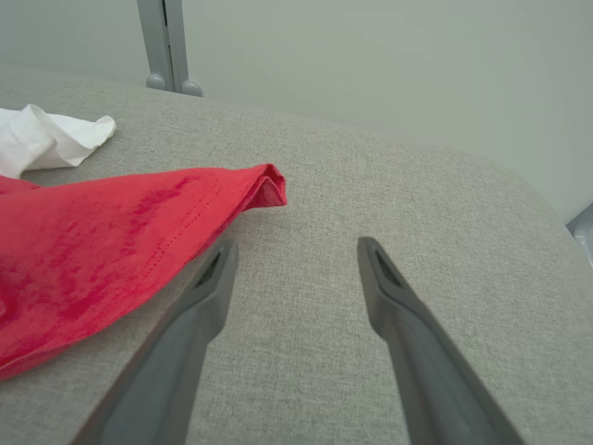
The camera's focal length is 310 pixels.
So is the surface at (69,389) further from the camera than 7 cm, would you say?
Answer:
Yes
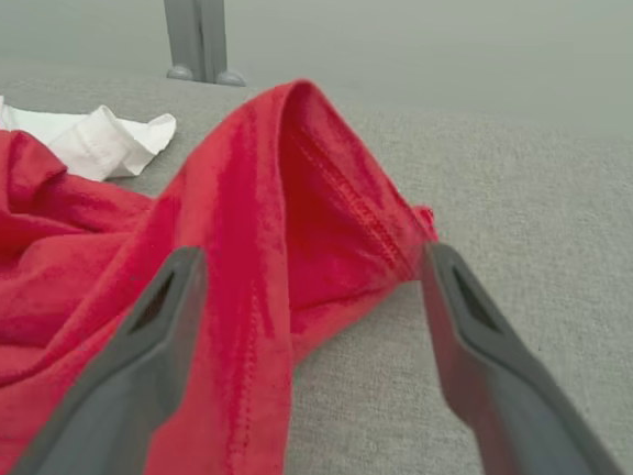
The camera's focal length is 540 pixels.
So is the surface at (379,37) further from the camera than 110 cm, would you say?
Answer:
No
